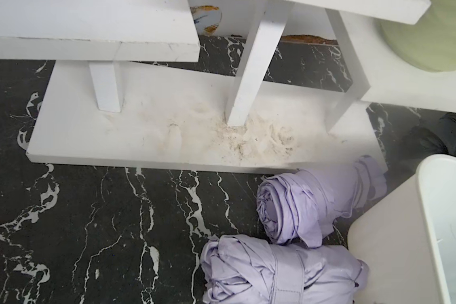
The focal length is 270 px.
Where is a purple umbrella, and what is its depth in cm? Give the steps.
Location: (260, 275)
Endpoints: (200, 265), (356, 291)
Apparent span = √((356 − 200)² + (291 − 265)²) = 158 px
Real span ≈ 15.0 cm
Depth = focal length × real span ÷ apparent span = 270 × 15.0 ÷ 158 = 25.6 cm
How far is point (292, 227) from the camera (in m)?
0.29
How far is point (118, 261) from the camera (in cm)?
26.9
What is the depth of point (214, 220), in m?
0.31
